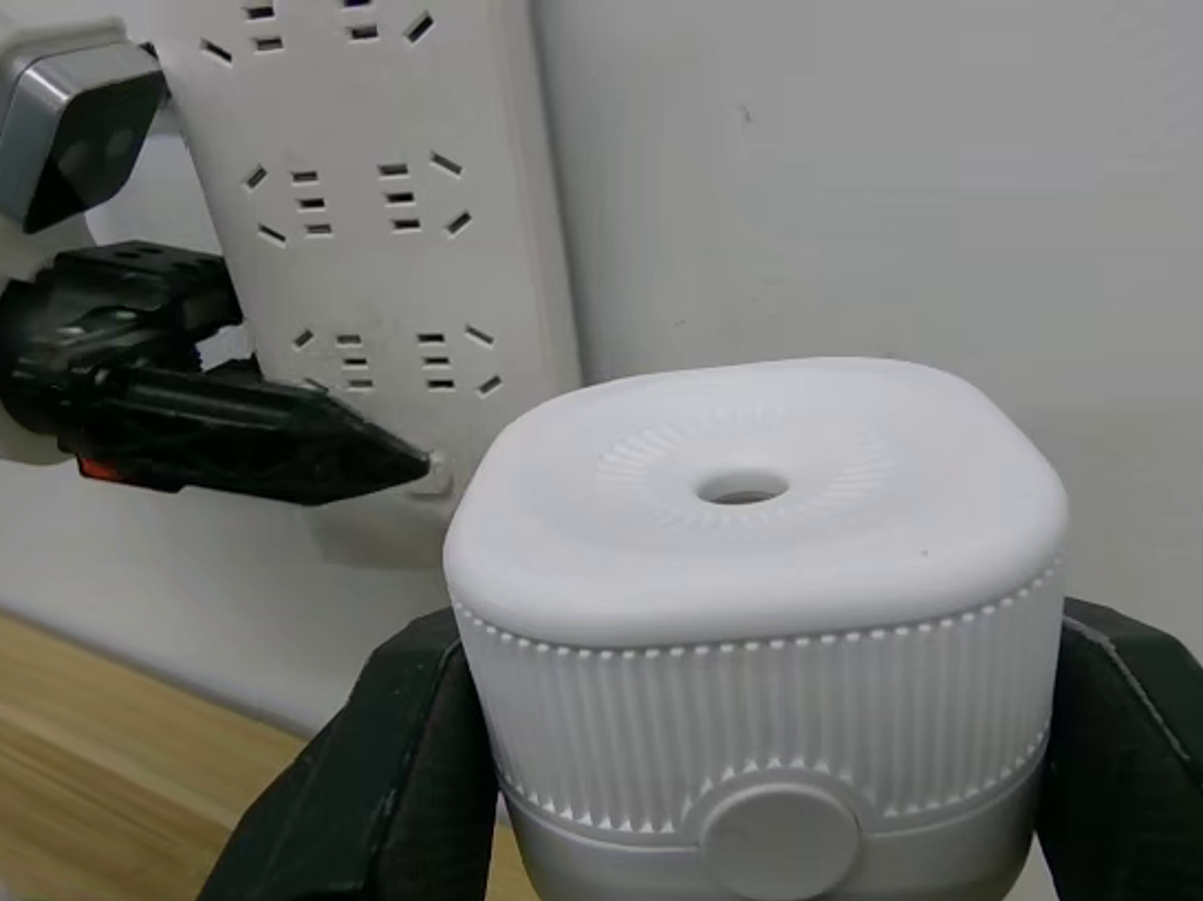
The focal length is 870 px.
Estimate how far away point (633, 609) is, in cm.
6.5
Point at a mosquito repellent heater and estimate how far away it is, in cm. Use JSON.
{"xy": [761, 661], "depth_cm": 6.5}
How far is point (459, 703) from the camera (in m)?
0.078
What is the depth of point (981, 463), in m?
0.078
